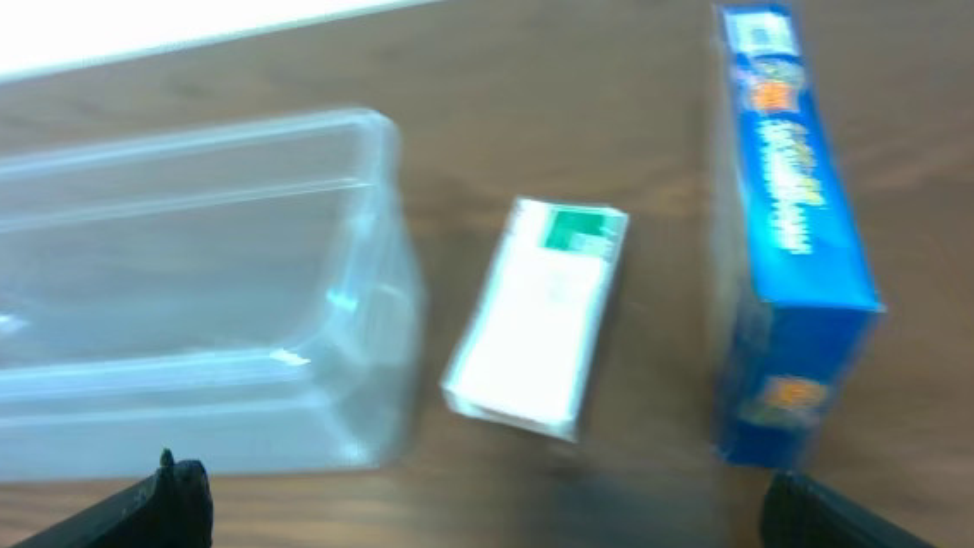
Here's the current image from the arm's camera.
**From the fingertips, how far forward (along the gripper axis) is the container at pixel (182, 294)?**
That'd be 22.9 cm.

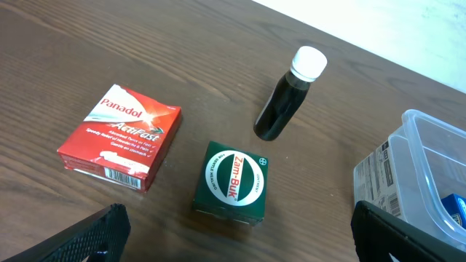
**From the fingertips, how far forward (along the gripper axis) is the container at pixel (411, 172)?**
That'd be 10.1 cm.

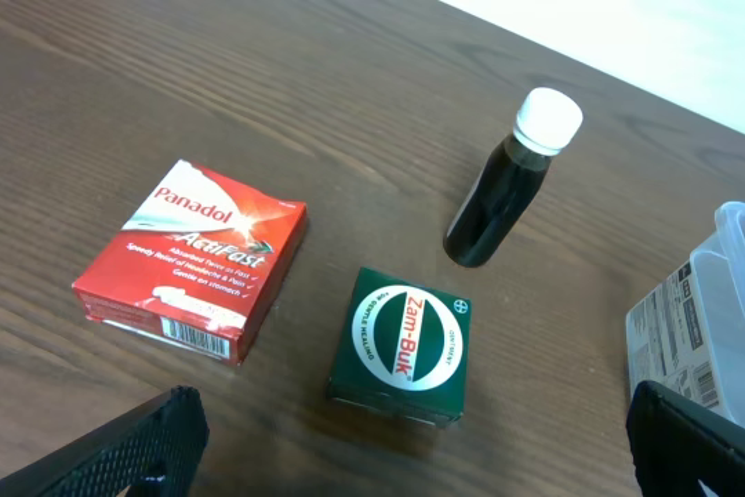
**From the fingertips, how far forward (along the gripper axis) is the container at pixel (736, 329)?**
That'd be 10.3 cm.

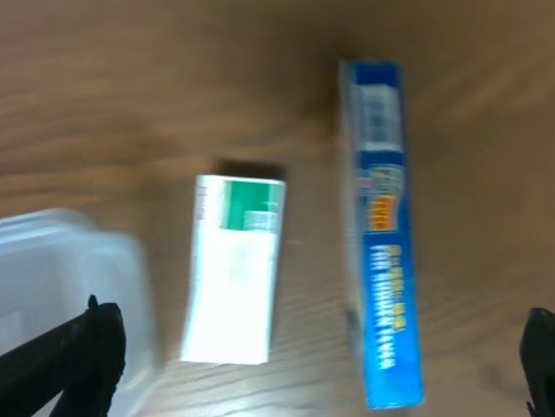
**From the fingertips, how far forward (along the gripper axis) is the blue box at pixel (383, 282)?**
That'd be 9.2 cm.

